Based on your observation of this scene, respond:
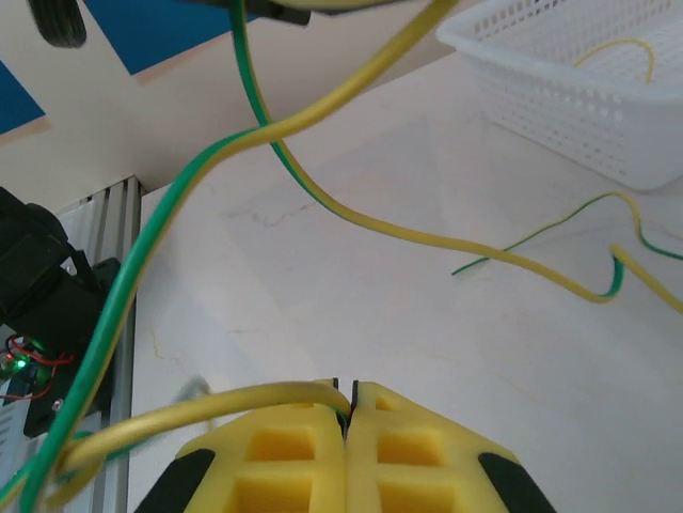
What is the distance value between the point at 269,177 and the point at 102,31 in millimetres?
282

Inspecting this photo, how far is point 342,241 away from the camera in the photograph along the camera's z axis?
38.8 cm

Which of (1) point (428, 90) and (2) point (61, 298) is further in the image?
(1) point (428, 90)

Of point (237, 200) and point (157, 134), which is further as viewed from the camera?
point (157, 134)

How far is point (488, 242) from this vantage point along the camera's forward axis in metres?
0.33

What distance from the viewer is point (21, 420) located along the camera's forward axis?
1.141 feet

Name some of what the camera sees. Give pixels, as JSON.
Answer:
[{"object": "yellow cable", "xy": [215, 410]}]

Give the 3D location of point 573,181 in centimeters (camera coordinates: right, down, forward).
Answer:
(19.8, -6.4, 35.2)

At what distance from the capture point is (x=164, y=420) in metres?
0.07

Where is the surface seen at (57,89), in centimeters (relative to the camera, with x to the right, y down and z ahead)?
(-36.7, -21.7, 54.0)

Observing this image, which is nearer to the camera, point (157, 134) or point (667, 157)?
point (667, 157)

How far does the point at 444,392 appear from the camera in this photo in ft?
0.85

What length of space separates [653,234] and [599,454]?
167 millimetres

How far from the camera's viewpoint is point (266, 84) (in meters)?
0.62

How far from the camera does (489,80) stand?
386mm

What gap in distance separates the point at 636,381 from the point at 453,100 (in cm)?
38.0

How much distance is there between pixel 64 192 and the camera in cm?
61.8

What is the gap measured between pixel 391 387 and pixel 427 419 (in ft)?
0.68
